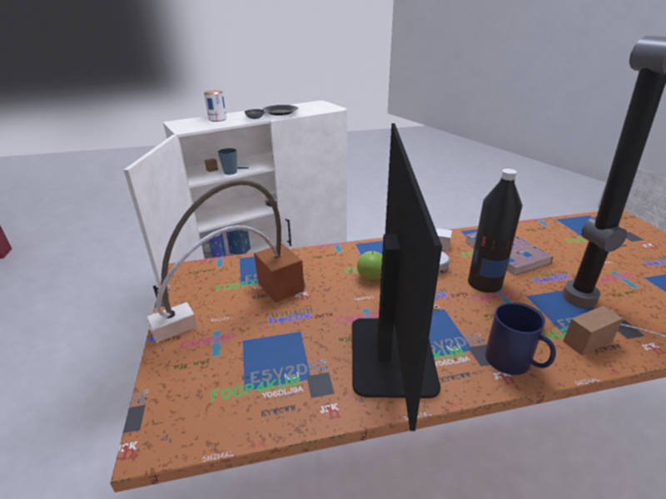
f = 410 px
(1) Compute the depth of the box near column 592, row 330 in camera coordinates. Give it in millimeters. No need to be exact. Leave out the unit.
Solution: 826
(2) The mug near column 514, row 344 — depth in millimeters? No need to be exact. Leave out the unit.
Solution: 777
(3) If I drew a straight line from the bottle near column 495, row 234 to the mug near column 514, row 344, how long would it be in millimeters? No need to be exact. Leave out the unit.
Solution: 286
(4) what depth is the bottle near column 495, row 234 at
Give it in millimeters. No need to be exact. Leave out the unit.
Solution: 960
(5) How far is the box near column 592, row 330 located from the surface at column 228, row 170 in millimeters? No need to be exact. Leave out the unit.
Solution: 1370
